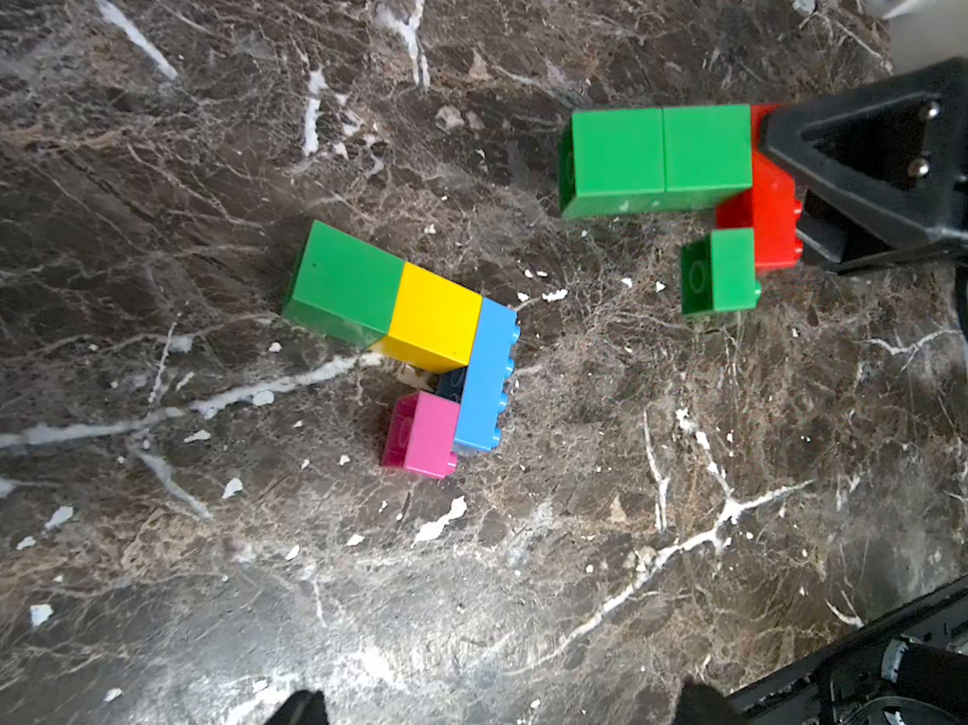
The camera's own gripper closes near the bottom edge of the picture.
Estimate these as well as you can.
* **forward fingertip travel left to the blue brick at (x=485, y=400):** 14.8 cm
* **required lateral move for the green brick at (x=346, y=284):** left
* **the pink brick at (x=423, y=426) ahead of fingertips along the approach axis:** 13.1 cm
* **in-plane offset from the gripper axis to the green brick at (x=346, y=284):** left by 5.9 cm, up by 3.8 cm
